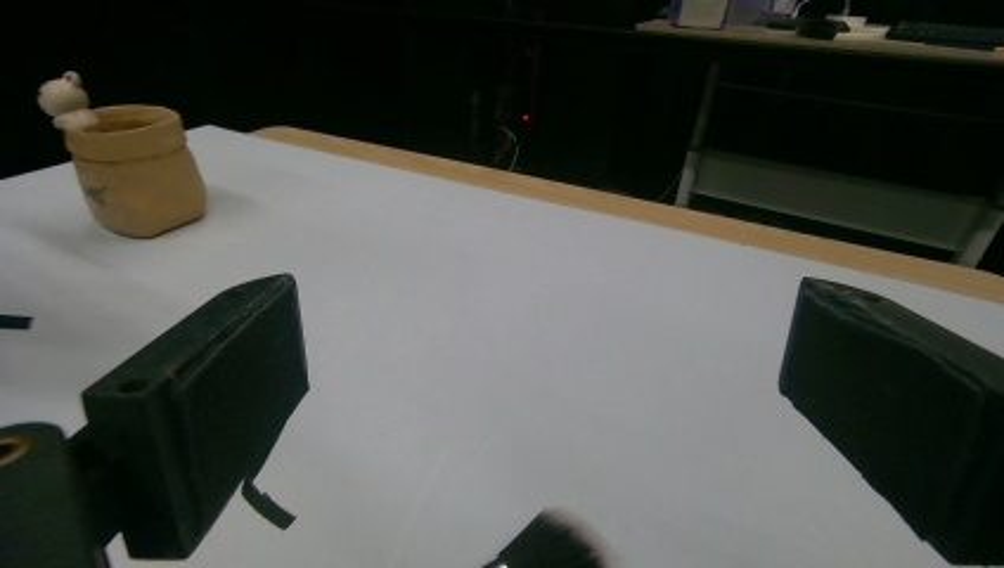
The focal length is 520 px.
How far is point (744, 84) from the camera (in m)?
1.420
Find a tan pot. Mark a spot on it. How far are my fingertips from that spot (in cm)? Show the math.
Where the fingertips would meet: at (541, 313), depth ≈ 11.2 cm
Tan pot: at (133, 166), depth ≈ 34.7 cm
Forward = object depth − fingertip depth = 34.7 − 11.2 = 23.5 cm
Right of the fingertips ≈ -25.8 cm
Down from the fingertips ≈ -8.6 cm
Straight-line distance = √(forward² + right² + down²) = √(23.5² + (-25.8)² + (-8.6)²) = 35.9 cm
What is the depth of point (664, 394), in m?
0.248
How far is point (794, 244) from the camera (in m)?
0.424
